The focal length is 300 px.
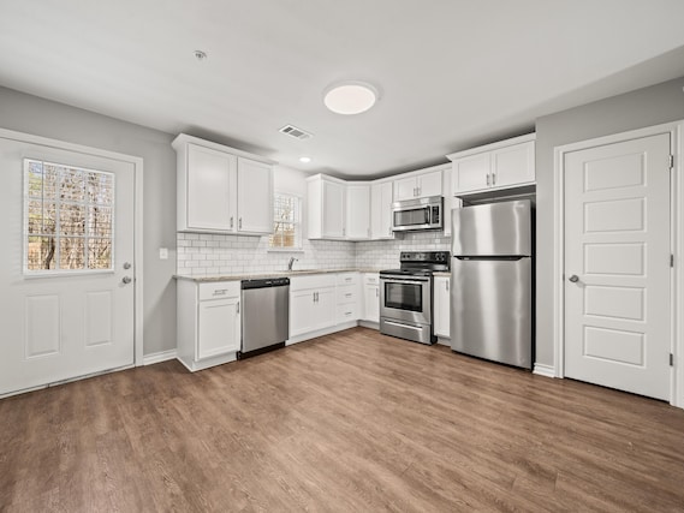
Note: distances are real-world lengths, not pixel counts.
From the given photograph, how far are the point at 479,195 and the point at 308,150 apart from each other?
2262mm

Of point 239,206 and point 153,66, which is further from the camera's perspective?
point 239,206

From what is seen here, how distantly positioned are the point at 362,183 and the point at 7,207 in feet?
13.8

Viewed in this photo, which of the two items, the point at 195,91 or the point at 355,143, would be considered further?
the point at 355,143

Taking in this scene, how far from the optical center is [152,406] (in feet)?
7.48

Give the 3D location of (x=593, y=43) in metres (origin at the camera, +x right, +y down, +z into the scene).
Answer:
(1.66, -1.41, 1.99)

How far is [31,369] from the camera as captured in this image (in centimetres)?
251

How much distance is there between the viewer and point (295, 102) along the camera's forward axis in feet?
8.86

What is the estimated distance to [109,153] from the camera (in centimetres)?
292

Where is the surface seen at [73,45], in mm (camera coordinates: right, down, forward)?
(-1785, -1407, 1934)

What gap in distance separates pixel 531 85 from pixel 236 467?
11.3 ft

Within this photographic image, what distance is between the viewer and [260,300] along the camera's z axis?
11.5ft

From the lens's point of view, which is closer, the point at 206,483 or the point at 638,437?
the point at 206,483

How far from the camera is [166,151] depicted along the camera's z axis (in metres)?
3.32

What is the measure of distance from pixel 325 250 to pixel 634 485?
4.28m

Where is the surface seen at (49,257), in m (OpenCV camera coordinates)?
(-2.63, 0.01, 2.61)

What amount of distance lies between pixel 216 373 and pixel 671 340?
3963mm

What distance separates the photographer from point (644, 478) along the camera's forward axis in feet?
5.22

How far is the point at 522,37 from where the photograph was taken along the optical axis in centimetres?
192

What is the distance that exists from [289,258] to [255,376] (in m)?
2.12

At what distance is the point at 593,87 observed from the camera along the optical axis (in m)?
2.49

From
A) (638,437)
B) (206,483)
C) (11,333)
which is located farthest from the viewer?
(11,333)

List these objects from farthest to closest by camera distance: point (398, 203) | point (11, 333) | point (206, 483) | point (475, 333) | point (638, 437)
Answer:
point (398, 203)
point (475, 333)
point (11, 333)
point (638, 437)
point (206, 483)
